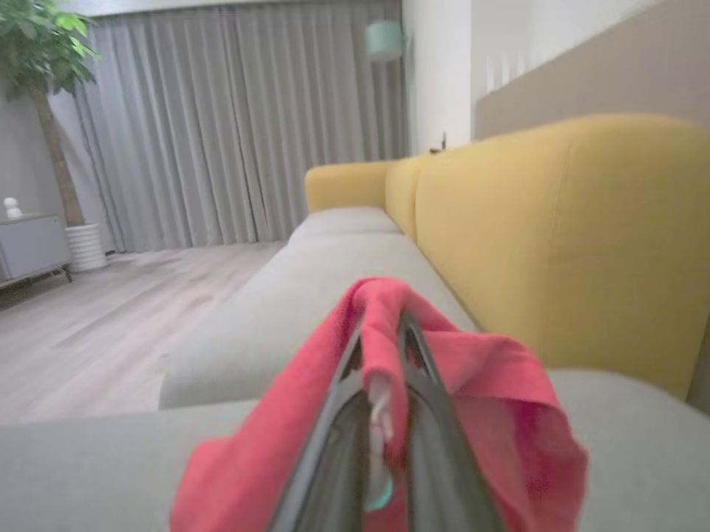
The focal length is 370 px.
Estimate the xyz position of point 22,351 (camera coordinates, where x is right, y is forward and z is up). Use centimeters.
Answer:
(-140.7, 158.0, -36.2)

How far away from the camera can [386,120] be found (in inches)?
137.73

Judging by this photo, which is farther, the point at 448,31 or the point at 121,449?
the point at 448,31

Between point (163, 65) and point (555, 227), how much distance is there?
384.0 centimetres

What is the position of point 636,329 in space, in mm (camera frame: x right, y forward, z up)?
(432, 515, -96)

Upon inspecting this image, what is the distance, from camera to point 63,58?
2.698m

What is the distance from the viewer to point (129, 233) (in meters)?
3.663

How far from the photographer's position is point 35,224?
8.036 ft

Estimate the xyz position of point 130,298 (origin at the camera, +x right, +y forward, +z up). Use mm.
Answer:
(-1287, 2174, -193)

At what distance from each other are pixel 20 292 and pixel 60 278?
0.306 meters

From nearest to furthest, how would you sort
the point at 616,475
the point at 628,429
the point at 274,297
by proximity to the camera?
the point at 616,475, the point at 628,429, the point at 274,297

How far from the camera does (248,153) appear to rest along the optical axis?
3.541 metres

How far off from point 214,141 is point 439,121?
2.190 meters

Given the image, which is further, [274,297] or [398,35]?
[398,35]

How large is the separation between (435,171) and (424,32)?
6.110 feet

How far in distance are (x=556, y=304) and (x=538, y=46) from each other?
58.75 inches

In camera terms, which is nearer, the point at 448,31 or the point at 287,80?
the point at 448,31

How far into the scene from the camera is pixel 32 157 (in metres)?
2.884

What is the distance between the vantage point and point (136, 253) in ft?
11.796

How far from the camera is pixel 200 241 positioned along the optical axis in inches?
146.11

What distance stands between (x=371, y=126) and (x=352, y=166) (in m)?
0.850

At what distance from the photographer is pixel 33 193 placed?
2.857m

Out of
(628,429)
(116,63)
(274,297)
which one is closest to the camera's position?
(628,429)
